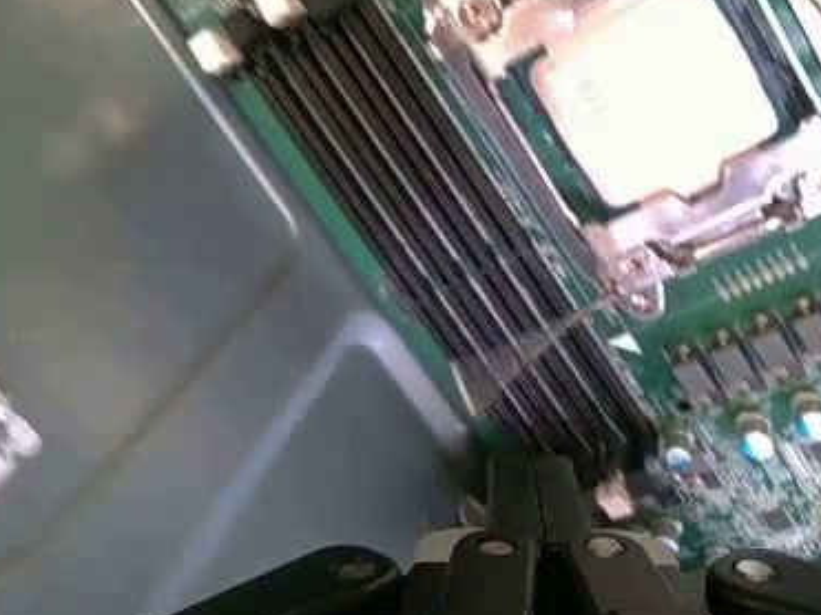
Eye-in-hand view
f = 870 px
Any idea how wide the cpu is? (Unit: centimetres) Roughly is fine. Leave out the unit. 4
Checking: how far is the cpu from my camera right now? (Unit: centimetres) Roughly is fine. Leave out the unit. 19
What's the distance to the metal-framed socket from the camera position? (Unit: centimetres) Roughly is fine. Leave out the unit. 18
